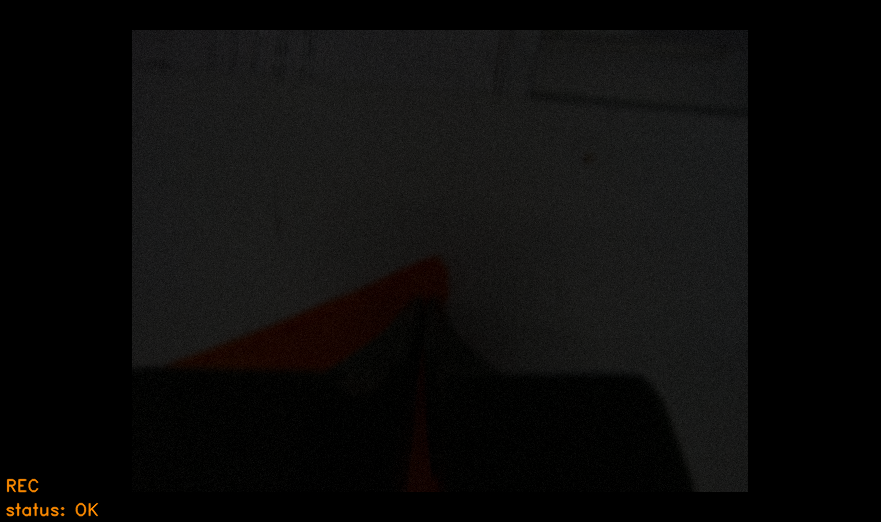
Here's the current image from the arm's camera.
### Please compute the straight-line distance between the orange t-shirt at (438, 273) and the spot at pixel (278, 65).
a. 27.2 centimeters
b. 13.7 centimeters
b

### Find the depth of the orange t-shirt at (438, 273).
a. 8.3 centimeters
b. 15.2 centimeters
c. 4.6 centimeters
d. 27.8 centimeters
b

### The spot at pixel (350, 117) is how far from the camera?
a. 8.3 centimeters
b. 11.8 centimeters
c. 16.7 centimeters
c

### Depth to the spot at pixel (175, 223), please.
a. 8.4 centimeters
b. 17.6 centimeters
b

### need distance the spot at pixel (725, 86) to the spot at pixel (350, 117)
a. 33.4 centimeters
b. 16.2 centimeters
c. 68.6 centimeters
b

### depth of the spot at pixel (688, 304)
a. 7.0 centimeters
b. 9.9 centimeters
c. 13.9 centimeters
c

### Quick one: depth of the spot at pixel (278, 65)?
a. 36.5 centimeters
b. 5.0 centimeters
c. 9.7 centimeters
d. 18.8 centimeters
d

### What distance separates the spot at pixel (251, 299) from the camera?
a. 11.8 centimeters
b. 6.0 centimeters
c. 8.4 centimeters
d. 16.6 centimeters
d

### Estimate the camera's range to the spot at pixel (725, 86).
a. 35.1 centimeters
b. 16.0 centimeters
b

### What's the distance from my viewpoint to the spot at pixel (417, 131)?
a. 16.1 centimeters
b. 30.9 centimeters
a

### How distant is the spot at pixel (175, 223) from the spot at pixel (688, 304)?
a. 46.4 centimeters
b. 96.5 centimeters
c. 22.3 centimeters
c

